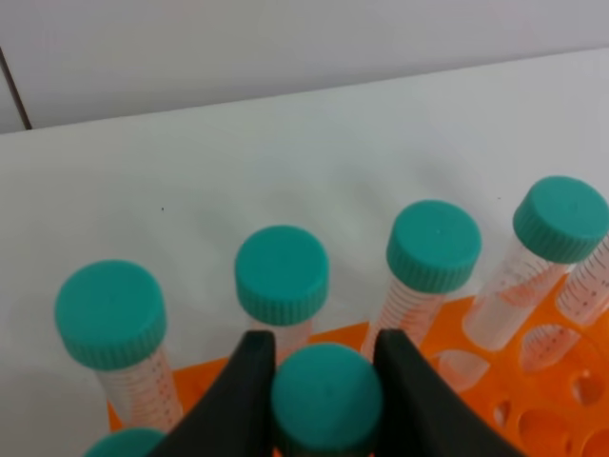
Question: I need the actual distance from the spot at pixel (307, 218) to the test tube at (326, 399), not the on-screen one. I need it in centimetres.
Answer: About 18.2cm.

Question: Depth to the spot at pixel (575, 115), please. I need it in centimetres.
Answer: The depth is 35.0cm.

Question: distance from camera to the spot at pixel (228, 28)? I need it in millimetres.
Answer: About 320mm from the camera.

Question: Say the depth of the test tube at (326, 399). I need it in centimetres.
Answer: Its depth is about 10.2cm.

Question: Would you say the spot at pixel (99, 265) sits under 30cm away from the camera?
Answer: yes

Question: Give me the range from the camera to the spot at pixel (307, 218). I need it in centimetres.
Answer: It's roughly 28.1cm from the lens.

